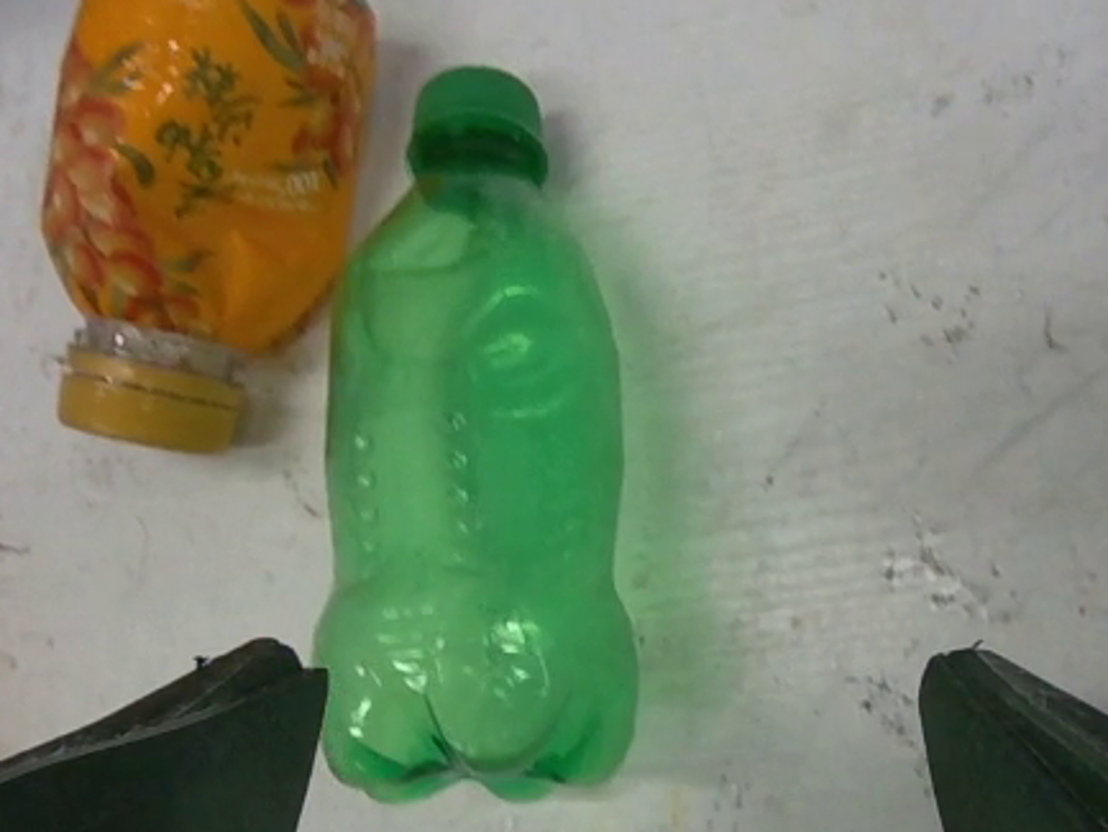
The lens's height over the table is 238 millimeters.
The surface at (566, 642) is 54 millimeters above the table.
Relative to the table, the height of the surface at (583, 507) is 39 millimeters.
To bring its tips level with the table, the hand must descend 96 millimeters.
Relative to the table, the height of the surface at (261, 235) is 30 millimeters.
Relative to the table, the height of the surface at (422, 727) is 65 millimeters.
